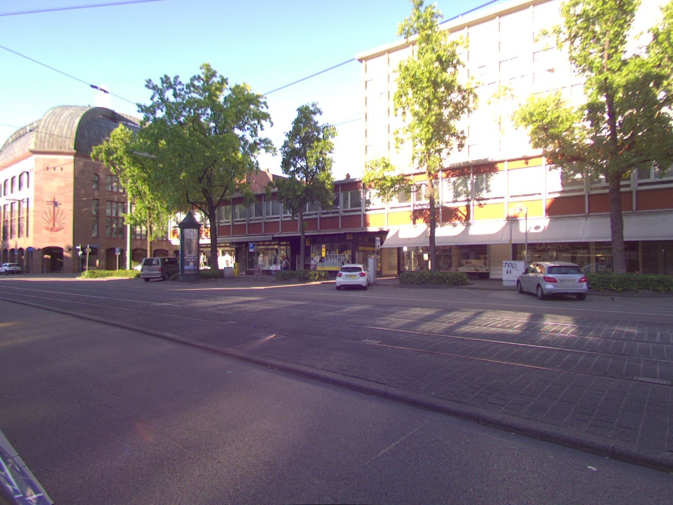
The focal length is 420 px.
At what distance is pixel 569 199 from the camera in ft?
82.1

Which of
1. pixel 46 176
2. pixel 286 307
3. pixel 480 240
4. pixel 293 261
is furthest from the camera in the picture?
pixel 46 176

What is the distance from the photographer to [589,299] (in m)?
17.5

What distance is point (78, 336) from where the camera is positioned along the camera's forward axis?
26.4 feet

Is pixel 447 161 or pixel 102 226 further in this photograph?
pixel 102 226

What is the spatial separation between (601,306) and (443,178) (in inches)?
634

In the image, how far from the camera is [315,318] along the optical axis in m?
10.0

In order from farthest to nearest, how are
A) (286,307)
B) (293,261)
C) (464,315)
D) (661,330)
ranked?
(293,261) > (286,307) > (464,315) > (661,330)

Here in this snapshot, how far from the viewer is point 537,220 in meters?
26.2

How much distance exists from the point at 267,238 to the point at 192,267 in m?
9.62

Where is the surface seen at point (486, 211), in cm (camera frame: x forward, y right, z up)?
(2804, 997, 261)

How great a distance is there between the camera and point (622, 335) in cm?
765

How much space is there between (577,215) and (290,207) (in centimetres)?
1969

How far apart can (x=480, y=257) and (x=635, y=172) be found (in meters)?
14.2

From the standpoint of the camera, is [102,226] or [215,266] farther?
[102,226]

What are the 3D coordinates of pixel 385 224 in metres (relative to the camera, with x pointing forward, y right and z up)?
(32.62, 3.85, 2.13)

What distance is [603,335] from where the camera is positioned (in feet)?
25.4

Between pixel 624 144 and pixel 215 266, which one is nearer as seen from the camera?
pixel 624 144

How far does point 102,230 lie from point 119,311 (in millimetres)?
56121

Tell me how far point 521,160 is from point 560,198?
3.32m

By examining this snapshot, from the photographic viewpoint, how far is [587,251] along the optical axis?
3064cm

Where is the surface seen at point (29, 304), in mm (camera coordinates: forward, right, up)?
(13770, -10138, -1687)

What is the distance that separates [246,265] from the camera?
4424 cm
